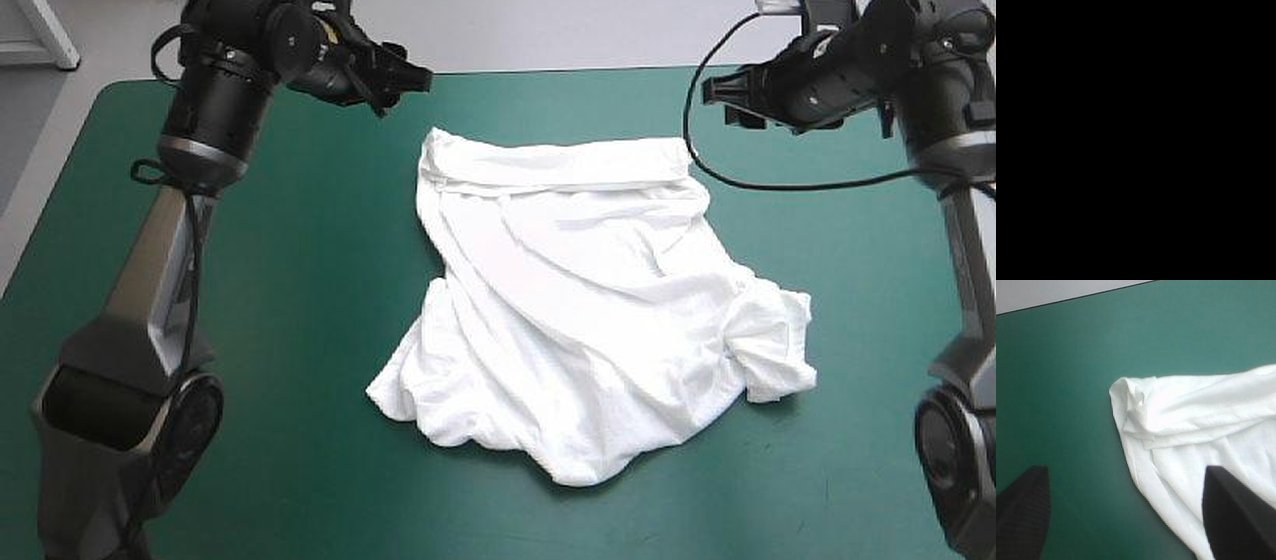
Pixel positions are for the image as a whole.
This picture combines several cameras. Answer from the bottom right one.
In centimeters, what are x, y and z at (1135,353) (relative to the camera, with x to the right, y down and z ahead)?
(-0.1, -8.5, 42.2)

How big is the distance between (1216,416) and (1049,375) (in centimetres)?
20.8

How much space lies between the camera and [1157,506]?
0.356 metres

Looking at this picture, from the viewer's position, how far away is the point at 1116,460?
15.02 inches

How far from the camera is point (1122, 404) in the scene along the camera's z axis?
395 millimetres

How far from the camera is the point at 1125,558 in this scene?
355mm

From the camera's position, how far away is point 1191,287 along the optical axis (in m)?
0.447

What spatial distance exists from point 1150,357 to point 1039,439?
17.0 cm

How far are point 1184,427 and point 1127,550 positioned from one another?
0.144m

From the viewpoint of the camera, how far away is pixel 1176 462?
37.6cm

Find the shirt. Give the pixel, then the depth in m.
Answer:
[1249,431], 0.388 m

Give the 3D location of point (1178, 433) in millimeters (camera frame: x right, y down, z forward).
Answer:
(48, 16, 383)

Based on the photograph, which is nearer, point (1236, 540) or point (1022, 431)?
point (1236, 540)

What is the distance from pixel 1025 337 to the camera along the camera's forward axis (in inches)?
16.89

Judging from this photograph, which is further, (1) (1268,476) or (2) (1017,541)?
(1) (1268,476)

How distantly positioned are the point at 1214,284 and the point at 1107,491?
0.305 m

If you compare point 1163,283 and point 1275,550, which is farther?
point 1163,283

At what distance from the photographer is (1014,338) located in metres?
0.429
